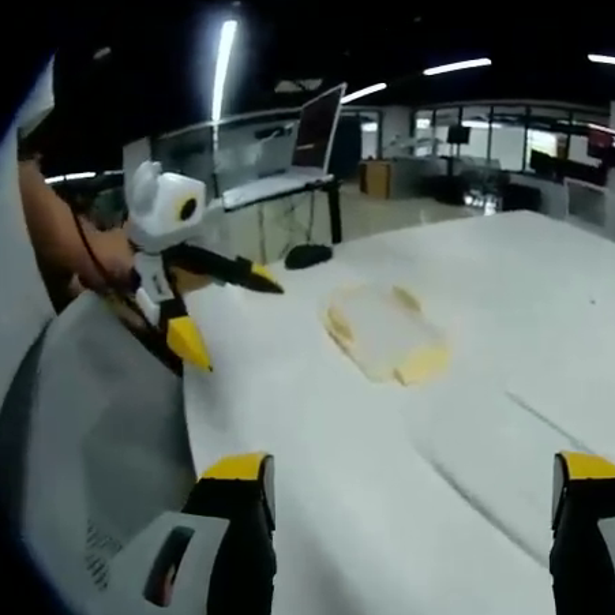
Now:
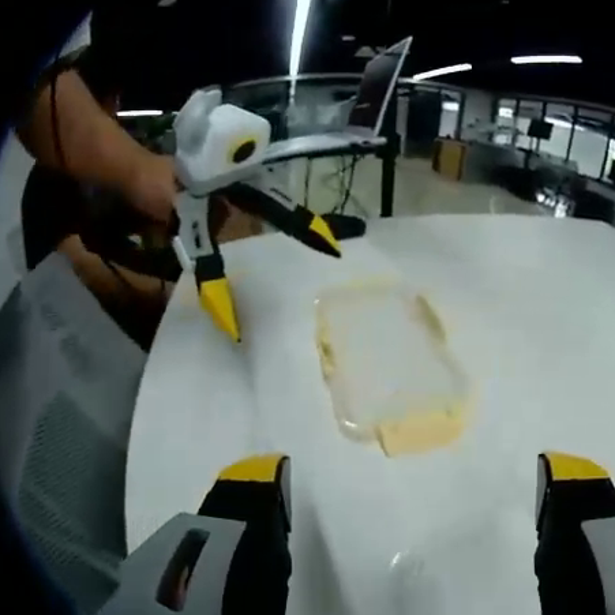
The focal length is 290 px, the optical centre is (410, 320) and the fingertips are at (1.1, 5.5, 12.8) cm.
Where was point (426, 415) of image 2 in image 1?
[421, 356]
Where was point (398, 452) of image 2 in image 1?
[411, 380]
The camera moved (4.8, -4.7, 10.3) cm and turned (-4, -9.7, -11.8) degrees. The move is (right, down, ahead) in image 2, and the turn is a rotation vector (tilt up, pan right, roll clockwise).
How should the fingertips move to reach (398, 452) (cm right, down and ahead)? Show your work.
In image 1: (411, 380)
Lens distortion: too large to triangulate
Depth by eye ~ 18.7 cm
Right of the camera ~ -0.8 cm
Down from the camera ~ 9.1 cm
Offset = (right, down, depth) - fingertips = (-0.8, 9.1, 18.7) - (1.1, 5.5, 12.8) = (-1.9, 3.6, 5.9) cm
Is that point where the fingertips would close? no
